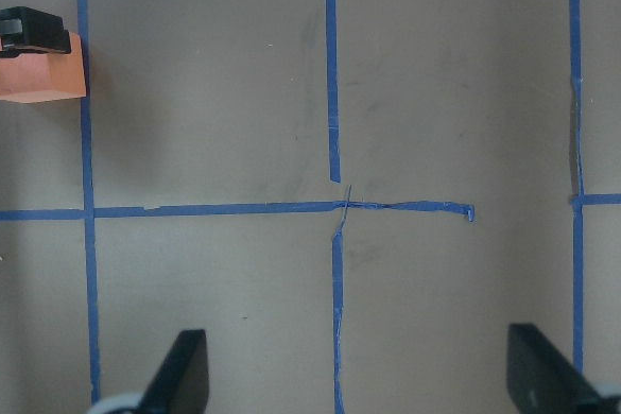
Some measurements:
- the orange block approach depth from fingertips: 27 centimetres
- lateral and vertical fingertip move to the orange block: 26 centimetres to the left, 10 centimetres up
